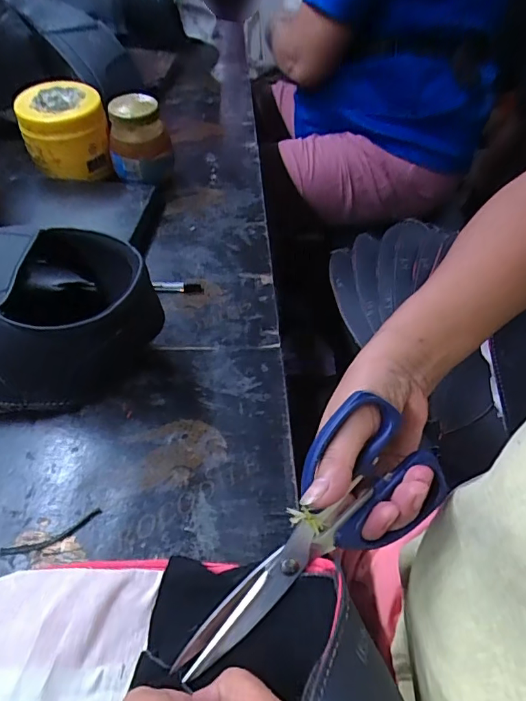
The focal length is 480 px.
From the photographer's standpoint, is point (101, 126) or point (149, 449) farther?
point (101, 126)

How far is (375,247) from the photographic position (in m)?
0.677

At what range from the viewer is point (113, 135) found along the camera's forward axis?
1.770ft

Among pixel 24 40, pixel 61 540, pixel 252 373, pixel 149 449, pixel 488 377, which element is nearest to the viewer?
pixel 61 540

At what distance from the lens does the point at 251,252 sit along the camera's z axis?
515 mm

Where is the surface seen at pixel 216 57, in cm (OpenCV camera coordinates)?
(-8.5, -53.1, 87.2)

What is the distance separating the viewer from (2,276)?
1.166 feet

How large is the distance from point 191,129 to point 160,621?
0.621 m

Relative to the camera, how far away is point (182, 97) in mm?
780

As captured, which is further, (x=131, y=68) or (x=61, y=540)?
(x=131, y=68)

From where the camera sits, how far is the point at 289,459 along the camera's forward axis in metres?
0.363

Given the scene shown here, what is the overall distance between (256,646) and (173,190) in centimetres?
48.8

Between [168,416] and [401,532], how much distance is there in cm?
19.4

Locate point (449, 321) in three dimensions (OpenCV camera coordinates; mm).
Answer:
(130, -21, 335)

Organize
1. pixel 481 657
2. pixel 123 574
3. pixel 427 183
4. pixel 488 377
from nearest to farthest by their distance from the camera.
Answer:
pixel 481 657
pixel 123 574
pixel 488 377
pixel 427 183

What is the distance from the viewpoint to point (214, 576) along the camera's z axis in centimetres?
28.3

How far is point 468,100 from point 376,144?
0.501 ft

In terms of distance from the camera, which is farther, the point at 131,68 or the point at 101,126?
the point at 131,68

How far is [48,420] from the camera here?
380 millimetres

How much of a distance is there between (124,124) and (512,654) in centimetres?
55.9

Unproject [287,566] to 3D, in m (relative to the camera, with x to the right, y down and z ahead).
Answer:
(0.014, 0.124, 0.276)

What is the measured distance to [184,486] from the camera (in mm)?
349

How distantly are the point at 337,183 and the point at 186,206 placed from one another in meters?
0.327
